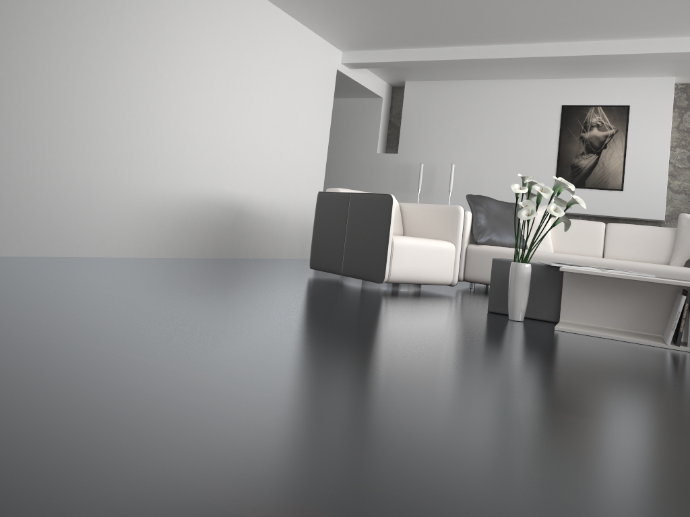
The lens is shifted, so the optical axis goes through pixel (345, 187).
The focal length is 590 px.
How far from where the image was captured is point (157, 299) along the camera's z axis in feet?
8.38

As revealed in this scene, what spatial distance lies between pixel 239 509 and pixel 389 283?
3.48 m

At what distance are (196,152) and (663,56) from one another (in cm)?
444

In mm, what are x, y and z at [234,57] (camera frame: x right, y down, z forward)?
(-998, -1170, 5342)

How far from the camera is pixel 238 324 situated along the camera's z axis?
7.10 feet

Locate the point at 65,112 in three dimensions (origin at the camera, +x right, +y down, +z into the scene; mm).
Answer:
(-1817, -486, 3859)

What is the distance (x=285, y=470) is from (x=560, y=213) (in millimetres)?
2357

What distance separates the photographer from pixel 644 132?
6766 mm

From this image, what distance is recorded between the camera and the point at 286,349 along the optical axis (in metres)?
1.84

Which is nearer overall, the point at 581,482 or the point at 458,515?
the point at 458,515

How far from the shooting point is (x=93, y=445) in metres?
0.95

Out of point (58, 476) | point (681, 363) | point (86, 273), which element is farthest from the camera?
point (86, 273)

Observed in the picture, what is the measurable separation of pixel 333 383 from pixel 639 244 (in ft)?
14.3

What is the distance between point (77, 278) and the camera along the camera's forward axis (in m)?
2.94

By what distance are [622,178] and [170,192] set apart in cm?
504

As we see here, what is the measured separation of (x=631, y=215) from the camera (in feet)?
22.1

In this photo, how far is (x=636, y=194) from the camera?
6735 millimetres

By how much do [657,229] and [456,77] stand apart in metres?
3.41

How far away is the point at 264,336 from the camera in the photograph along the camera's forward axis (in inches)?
79.0

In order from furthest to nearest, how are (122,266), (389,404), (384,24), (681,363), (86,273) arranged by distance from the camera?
(384,24) > (122,266) > (86,273) > (681,363) > (389,404)

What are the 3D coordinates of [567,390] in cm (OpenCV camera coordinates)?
(64, 58, 171)

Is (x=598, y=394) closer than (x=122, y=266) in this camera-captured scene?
Yes

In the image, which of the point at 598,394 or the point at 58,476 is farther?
the point at 598,394
